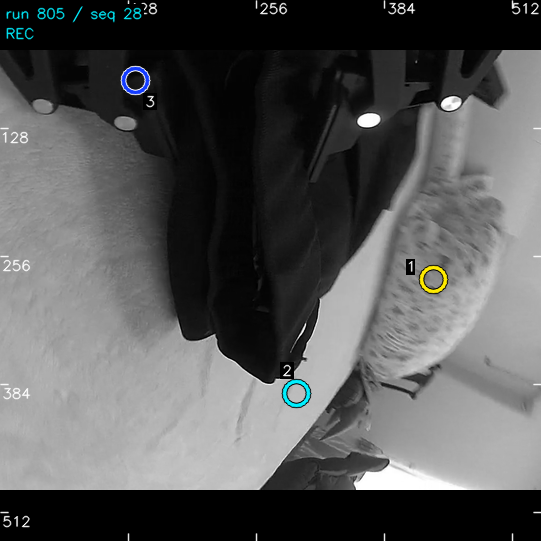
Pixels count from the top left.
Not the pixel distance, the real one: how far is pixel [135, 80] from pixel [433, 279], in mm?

about 756 millimeters

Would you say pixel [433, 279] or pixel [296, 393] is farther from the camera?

pixel [433, 279]

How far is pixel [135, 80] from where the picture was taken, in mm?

about 55 millimeters

